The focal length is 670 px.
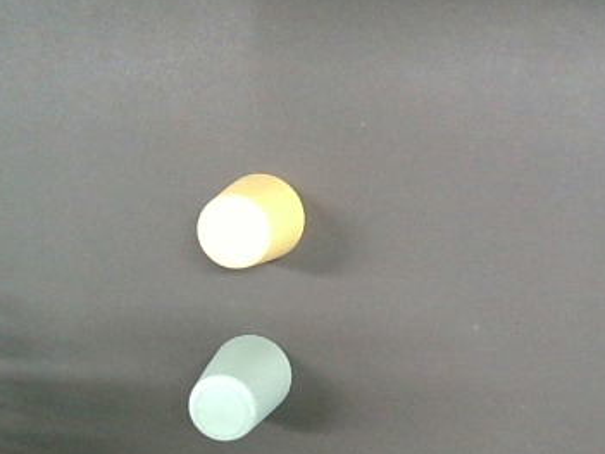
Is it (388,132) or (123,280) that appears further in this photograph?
(123,280)

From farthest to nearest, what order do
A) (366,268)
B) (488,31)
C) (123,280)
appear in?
(123,280), (366,268), (488,31)

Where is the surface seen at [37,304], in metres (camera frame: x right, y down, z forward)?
(-0.243, 0.073, 0.657)

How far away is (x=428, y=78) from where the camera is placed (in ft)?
1.837

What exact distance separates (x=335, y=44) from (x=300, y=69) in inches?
1.43

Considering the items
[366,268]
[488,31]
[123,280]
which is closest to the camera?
[488,31]

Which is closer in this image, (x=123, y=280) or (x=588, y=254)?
(x=588, y=254)

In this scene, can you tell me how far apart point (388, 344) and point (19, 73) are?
40.1 cm

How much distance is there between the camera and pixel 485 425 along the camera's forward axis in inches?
23.05

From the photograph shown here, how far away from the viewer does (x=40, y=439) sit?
2.216 ft

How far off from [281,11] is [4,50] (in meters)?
0.247

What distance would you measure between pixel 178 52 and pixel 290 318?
0.817 feet

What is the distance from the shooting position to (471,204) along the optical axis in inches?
22.23

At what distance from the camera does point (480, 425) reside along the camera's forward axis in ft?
1.924

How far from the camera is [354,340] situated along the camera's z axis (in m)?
0.601

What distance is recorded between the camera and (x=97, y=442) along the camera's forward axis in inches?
26.14

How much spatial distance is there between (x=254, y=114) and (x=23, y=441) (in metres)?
0.390

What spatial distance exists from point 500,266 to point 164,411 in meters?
0.342

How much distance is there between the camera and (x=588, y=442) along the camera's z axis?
568mm

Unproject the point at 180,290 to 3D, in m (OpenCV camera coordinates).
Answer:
(-0.109, 0.059, 0.628)

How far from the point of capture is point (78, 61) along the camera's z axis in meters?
0.619

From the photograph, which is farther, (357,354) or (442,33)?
(357,354)

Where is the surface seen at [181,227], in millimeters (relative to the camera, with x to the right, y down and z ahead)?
(-105, 1, 620)
